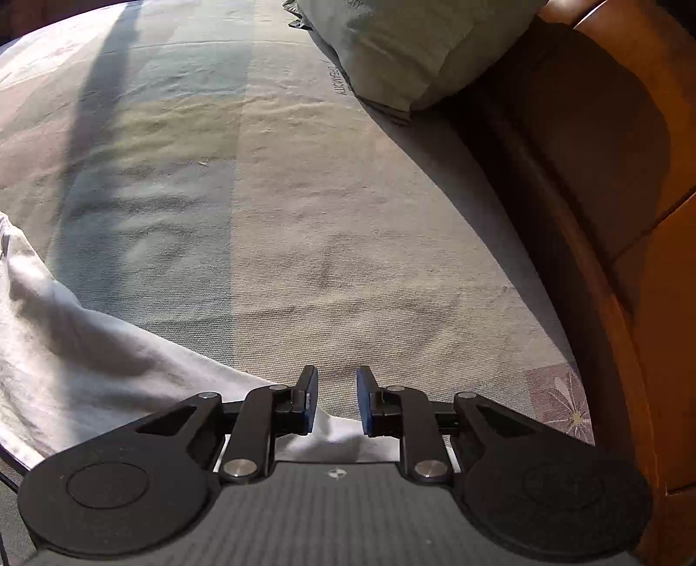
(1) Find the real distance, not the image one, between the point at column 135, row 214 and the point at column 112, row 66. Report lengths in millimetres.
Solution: 377mm
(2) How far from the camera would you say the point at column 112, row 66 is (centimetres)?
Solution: 32.7cm
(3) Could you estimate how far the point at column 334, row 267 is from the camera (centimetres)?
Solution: 24.1cm
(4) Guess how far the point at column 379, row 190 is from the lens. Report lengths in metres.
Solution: 0.289m
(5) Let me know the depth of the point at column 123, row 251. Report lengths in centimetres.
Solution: 21.0cm
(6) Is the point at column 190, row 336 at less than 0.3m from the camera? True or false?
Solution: true
